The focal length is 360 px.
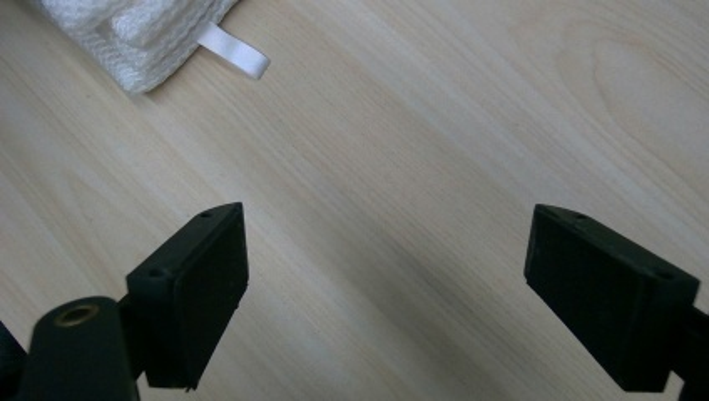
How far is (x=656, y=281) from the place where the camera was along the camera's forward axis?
0.062 metres

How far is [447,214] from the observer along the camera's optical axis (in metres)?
0.145

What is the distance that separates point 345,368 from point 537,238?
0.092 metres

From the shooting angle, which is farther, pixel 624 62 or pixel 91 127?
pixel 91 127

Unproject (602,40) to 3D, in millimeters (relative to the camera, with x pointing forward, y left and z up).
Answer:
(145, -100, 64)

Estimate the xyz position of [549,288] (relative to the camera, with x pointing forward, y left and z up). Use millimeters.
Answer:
(88, -47, -21)

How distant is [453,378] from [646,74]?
0.462 ft

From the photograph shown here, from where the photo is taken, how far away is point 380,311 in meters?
0.144

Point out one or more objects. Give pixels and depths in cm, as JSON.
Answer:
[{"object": "white loop tag", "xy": [233, 52], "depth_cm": 15.8}]

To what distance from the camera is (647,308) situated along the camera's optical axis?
2.47 inches

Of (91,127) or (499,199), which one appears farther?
(91,127)

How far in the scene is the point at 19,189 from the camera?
0.542 feet

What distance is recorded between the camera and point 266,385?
146 millimetres

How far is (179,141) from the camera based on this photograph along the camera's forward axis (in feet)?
0.522

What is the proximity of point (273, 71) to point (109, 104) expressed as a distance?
0.078 m

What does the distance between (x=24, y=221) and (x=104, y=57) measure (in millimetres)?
83

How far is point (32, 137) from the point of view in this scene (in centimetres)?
16.7
